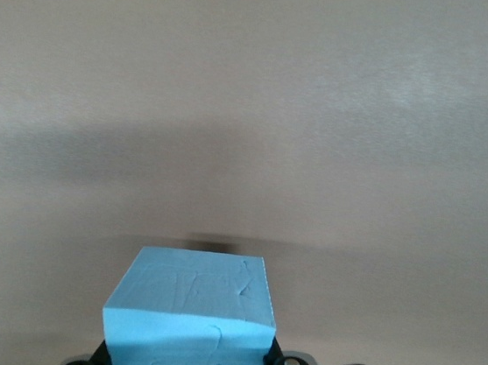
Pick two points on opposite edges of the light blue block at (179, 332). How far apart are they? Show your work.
Actual size ≈ 5.9 cm
Edges: (104, 332), (274, 332)
Size in the image = 274 − 104 = 170 px
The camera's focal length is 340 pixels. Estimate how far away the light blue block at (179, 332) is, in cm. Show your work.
Depth = focal length × actual size ÷ size in the image = 340 × 5.9 ÷ 170 = 11.8 cm
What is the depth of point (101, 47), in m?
0.181
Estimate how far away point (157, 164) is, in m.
0.194
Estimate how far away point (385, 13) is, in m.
0.167
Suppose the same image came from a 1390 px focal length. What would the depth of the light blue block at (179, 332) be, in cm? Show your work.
Depth = focal length × actual size ÷ size in the image = 1390 × 5.9 ÷ 170 = 48.2 cm
